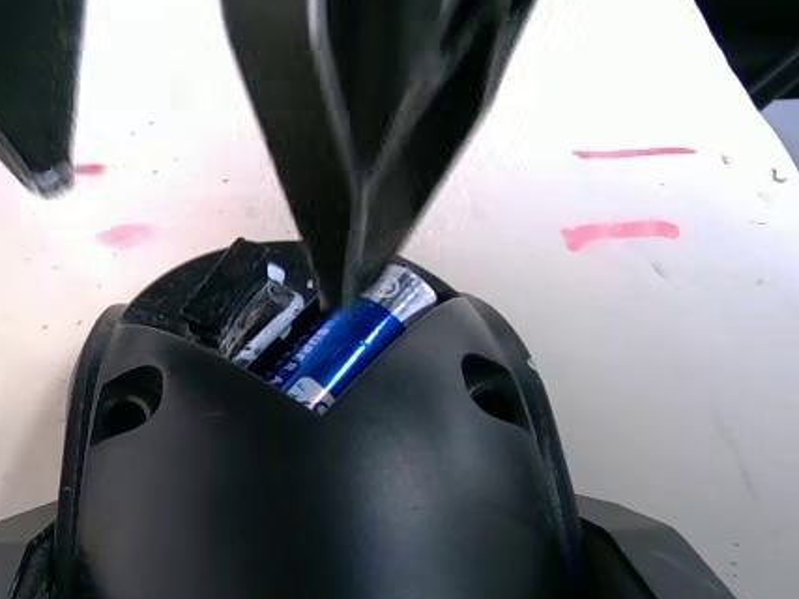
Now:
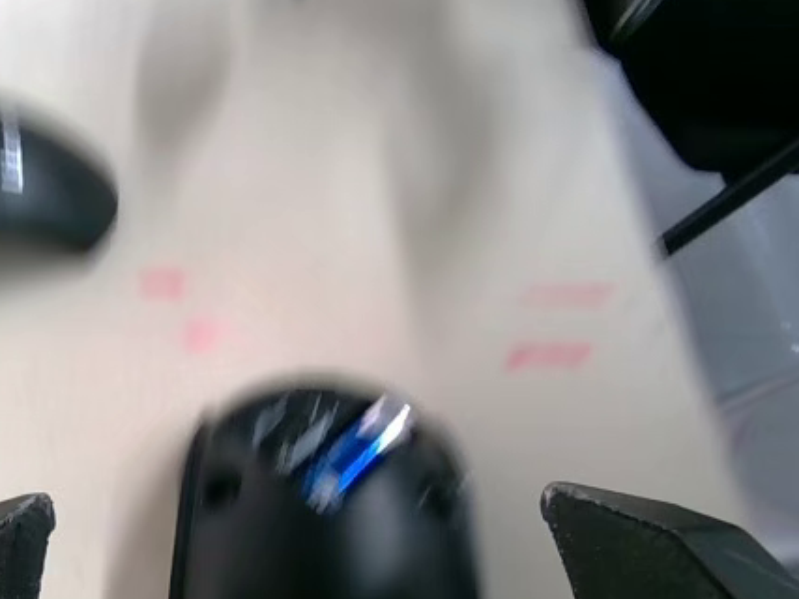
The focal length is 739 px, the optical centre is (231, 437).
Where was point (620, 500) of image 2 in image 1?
on the gripper
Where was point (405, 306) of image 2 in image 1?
hidden
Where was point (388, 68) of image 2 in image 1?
out of view
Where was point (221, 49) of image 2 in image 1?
out of view
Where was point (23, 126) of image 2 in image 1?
out of view
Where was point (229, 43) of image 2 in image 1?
out of view
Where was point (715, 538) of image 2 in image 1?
on the gripper
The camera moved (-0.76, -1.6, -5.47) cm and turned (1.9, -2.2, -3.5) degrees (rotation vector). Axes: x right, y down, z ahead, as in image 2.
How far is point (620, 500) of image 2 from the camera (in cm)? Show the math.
Match in image 1: it moves with the camera, so can't triangulate
Depth by eye ≈ 9.0 cm
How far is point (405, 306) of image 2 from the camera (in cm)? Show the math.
Match in image 1: hidden, so can't triangulate
Depth by eye ≈ 19.8 cm
